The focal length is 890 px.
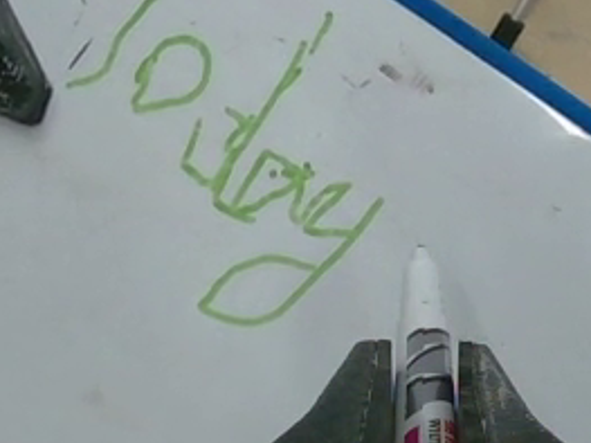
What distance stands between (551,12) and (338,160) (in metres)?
0.313

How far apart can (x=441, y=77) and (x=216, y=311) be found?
92mm

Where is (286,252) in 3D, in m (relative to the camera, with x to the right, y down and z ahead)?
(-0.002, 0.009, 0.252)

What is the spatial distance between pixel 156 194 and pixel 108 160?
1.7cm

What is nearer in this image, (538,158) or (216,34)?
(538,158)

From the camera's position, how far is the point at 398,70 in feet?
0.795

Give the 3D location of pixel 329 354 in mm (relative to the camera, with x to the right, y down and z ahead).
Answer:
(10, 37, 249)

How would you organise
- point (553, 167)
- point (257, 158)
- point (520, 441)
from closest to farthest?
point (520, 441) < point (553, 167) < point (257, 158)

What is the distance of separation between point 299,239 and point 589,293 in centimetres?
8.1

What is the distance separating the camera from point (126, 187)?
265mm

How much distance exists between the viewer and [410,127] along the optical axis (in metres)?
0.242

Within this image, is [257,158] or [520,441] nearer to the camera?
[520,441]

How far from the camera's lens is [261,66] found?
25.3 cm

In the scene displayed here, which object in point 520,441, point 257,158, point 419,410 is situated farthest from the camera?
point 257,158

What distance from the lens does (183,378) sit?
261 millimetres

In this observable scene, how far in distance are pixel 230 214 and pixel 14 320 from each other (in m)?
0.074

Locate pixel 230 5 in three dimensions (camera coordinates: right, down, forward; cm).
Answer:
(-1.7, -6.0, 25.5)

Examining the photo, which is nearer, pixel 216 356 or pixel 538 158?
pixel 538 158

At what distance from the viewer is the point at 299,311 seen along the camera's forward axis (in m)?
0.251

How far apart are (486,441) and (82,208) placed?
0.192 m

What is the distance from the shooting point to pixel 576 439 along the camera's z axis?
23.1 centimetres

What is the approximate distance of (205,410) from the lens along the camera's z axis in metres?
0.259

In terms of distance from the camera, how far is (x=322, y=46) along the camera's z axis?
24.8 centimetres
